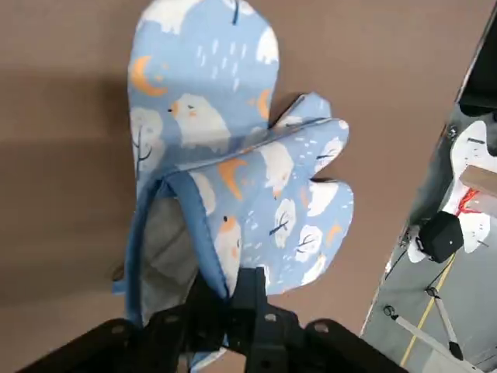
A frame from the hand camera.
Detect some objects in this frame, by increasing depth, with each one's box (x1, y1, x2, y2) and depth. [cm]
brown cardboard box: [0, 0, 493, 371], 30.2 cm
brown cardboard box: [460, 165, 497, 198], 155.5 cm
black cube: [419, 211, 464, 263], 161.3 cm
white tripod: [384, 288, 484, 373], 185.2 cm

